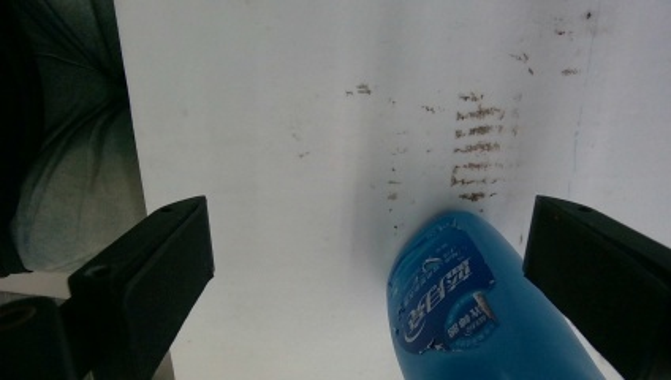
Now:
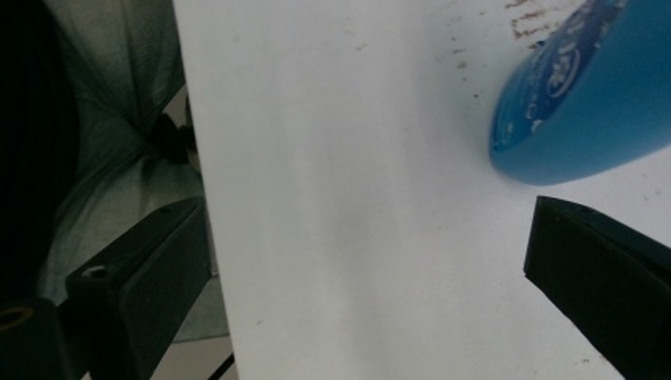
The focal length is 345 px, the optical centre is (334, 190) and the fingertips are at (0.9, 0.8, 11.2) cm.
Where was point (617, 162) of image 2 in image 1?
out of view
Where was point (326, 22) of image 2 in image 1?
[275, 119]
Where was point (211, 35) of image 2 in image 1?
[159, 101]
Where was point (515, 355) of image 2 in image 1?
out of view
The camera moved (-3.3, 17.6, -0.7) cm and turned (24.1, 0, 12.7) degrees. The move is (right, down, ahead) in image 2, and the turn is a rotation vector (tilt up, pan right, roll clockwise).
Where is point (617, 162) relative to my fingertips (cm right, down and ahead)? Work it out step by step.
Match in image 1: out of view, so can't triangulate
Depth by eye ≈ 14.5 cm
Right of the camera ≈ 12.1 cm
Down from the camera ≈ -1.2 cm
From the fingertips = (right, down, depth) - fingertips = (12.1, -1.2, 14.5) - (0.9, 0.8, 11.2) = (11.2, -2.0, 3.3) cm
Would the fingertips close on that exact spot? no
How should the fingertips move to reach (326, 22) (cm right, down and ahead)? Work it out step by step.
Match in image 1: (275, 119)
Lens distortion: small
Corrected for the turn = (275, 119) rotated by (-24.1, 0, -12.7) degrees = (276, 280)
Shift in y = 280 - 22 = 258 px
Pixels from centre = 280 - 190 = 90 px
Depth = (focal length * move down - pixels from centre * move ahead) / shift = (345 * 17.6 - 90 * (-0.7)) / 258 = (6072 - (-63)) / 258 = 6135 / 258 = 23.8 cm
Right of the camera = (x - centre x) * depth / focal length = (326 - 334) * 23.8 / 345 = -0.6 cm
Down from the camera = (y - centre y) * depth / focal length = (22 - 190) * 23.8 / 345 = -11.6 cm
From the fingertips = (right, down, depth) - fingertips = (-0.6, -11.6, 23.8) - (0.9, 0.8, 11.2) = (-1.5, -12.4, 12.6) cm
Would the fingertips close on that exact spot? no
